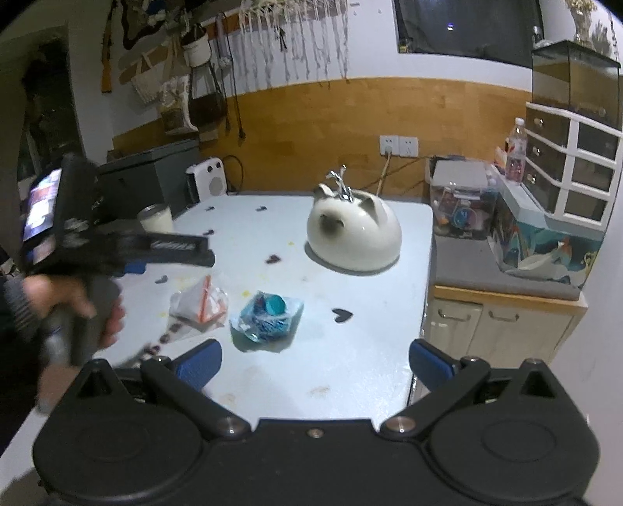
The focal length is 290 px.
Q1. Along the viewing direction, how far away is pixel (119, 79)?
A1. Roughly 1366 millimetres.

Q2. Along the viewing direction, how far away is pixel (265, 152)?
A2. Roughly 1369 millimetres.

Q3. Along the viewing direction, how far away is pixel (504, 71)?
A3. Roughly 772 millimetres.

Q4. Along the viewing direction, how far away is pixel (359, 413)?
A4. Roughly 269 millimetres.

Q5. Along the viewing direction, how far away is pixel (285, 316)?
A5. Roughly 332 millimetres.

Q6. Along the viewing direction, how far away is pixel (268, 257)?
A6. Roughly 542 millimetres.

